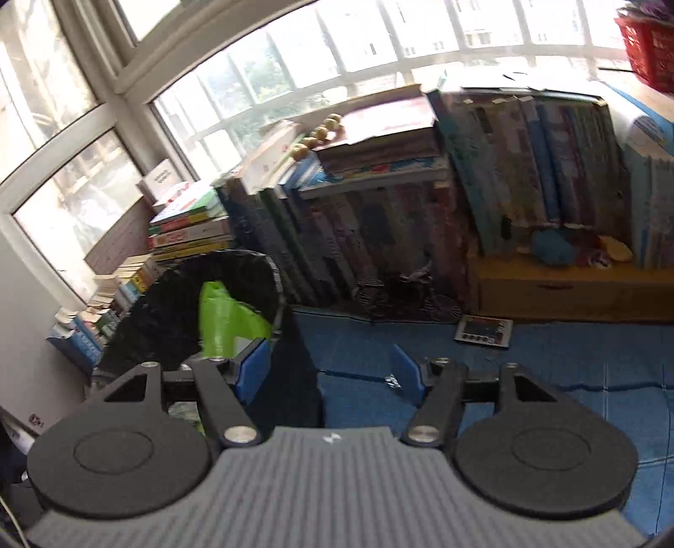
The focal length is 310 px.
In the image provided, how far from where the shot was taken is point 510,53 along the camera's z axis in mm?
388

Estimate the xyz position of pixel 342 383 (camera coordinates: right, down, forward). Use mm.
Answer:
(15, 175, 460)

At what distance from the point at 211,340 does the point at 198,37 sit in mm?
593

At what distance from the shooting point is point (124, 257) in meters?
0.693

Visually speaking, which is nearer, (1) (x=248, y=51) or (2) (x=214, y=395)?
(2) (x=214, y=395)

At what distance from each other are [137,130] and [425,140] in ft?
2.547

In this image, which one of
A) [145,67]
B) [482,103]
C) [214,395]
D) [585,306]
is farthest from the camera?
[145,67]

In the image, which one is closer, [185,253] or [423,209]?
[423,209]

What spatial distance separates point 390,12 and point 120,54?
70.2 cm

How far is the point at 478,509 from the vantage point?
0.034 meters

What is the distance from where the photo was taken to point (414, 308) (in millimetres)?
486

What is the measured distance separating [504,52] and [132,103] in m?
0.883

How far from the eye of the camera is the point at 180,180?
790mm

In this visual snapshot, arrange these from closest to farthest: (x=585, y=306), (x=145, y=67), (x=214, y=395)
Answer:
(x=214, y=395), (x=585, y=306), (x=145, y=67)

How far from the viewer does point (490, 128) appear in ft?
1.027

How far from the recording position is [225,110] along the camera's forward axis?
0.698 m

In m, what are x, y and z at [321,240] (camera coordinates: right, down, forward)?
(-0.018, -0.045, 0.496)

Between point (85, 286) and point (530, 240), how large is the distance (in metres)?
0.927

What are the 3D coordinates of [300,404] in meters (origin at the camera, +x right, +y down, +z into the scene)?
(-0.034, 0.142, 0.309)

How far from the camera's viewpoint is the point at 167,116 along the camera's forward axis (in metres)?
0.706

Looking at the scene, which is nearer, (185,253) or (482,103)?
(482,103)

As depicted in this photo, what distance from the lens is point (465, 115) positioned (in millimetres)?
313

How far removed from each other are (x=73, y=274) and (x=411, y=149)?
78.6 centimetres
